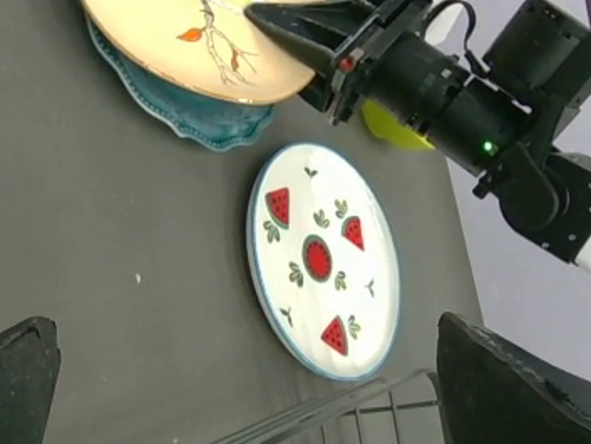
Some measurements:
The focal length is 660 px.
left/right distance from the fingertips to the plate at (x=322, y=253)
Close to 6.8 cm to the right.
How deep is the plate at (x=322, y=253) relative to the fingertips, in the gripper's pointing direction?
28.0 cm forward.
